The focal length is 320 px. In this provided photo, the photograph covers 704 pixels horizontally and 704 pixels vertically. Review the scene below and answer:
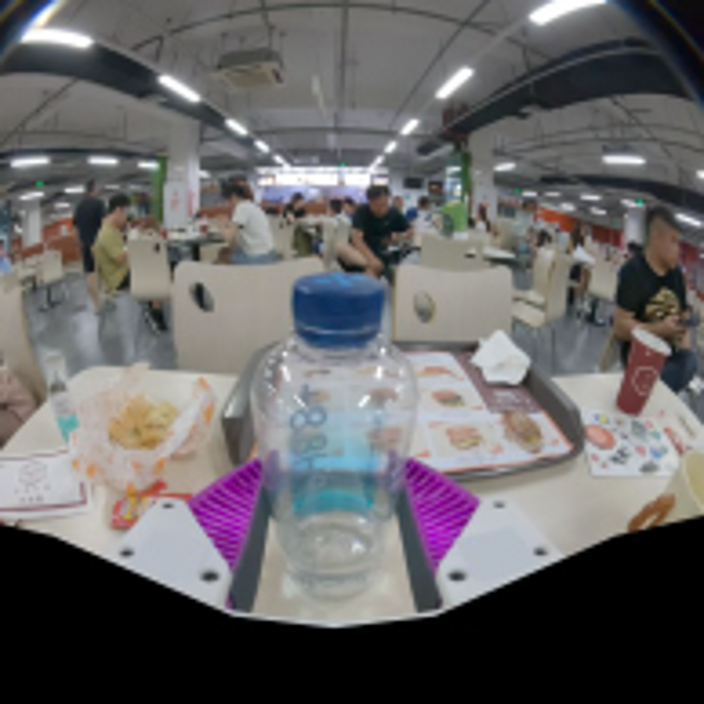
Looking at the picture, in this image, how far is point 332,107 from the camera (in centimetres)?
494.2

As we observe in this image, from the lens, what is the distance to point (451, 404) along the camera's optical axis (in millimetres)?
379

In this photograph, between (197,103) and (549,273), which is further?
(197,103)

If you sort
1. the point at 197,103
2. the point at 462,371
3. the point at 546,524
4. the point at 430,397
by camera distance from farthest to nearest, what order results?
the point at 197,103
the point at 462,371
the point at 430,397
the point at 546,524

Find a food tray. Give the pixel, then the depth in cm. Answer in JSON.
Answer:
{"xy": [535, 451], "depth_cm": 29.7}

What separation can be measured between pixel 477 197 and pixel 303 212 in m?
4.196

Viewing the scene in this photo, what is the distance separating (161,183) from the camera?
529.8 cm

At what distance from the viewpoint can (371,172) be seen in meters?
6.777

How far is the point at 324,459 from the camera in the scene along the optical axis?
0.285 ft

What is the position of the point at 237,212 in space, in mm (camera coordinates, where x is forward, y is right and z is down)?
(2265, -915, -1125)

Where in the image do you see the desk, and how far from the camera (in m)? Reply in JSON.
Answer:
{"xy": [546, 517], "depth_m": 0.221}

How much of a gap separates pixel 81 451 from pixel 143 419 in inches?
3.20

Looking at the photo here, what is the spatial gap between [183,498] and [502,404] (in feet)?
1.248

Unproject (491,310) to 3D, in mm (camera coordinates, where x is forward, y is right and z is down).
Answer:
(693, 330, -95)

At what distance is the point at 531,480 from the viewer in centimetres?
26.6

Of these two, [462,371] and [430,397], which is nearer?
[430,397]

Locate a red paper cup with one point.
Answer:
[640, 371]

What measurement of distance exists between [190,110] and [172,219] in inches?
107.40

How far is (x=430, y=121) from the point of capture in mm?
5649

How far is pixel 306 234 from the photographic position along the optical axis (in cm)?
370.6

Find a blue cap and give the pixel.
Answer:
[339, 310]
